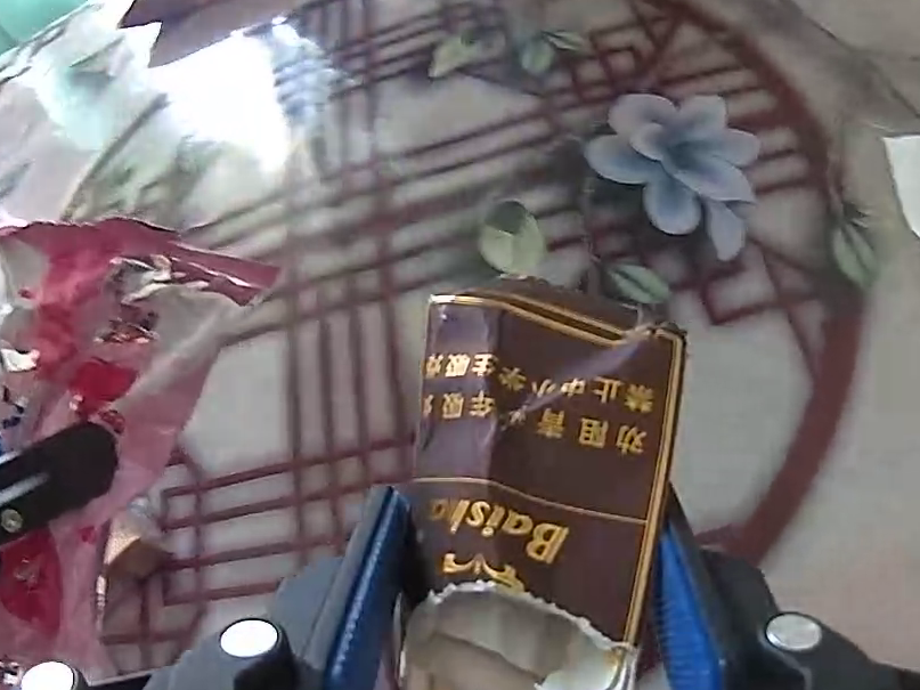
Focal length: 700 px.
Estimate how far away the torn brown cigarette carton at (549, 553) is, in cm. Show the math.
Real size ≈ 3.7 cm
Endpoints: (419, 538), (652, 566)
Size in pixels = sqrt((652 - 419)^2 + (566 - 538)^2) = 235 px
Depth = focal length * real size / size in pixels = 700 * 3.7 / 235 = 11.0 cm
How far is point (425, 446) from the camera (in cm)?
11.7
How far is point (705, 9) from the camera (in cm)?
33.2
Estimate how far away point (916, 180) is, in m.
0.25
